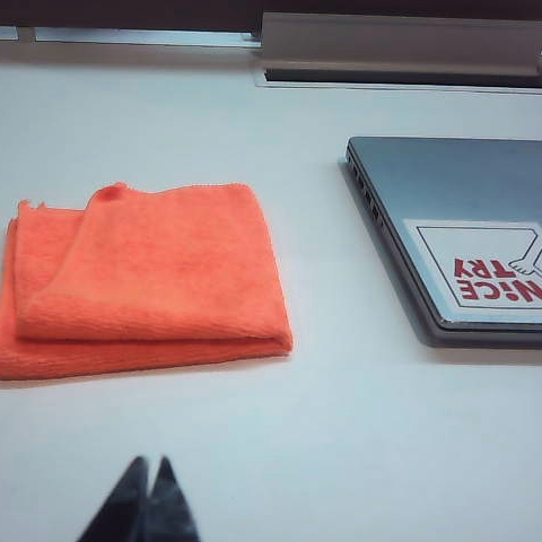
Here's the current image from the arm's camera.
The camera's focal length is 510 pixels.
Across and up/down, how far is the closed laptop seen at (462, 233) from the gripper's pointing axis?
17.5 cm to the right / 6.0 cm down
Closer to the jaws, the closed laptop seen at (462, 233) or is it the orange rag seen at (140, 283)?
orange rag
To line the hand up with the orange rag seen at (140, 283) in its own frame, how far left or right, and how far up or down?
2.8 cm to the left / 6.9 cm down
